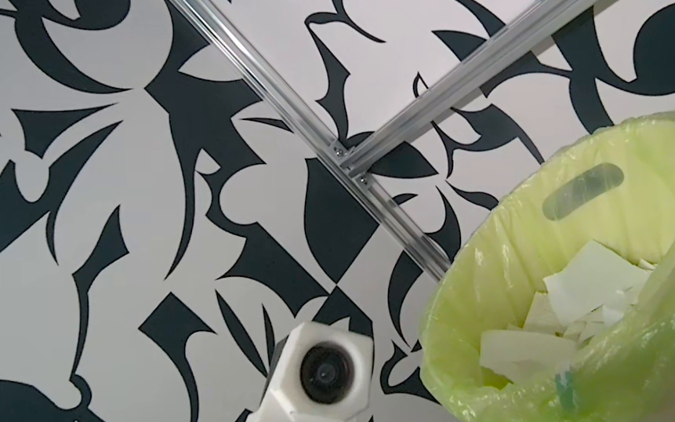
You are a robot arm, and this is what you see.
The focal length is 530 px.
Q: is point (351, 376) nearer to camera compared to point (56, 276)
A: Yes
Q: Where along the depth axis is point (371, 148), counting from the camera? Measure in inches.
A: 31.4
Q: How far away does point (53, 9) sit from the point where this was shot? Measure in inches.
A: 30.8
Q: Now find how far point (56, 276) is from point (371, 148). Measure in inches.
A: 16.4
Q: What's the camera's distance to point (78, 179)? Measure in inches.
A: 29.5
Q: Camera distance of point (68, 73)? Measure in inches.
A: 30.4
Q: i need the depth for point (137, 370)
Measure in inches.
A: 28.8
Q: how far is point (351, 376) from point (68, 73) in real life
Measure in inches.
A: 27.6
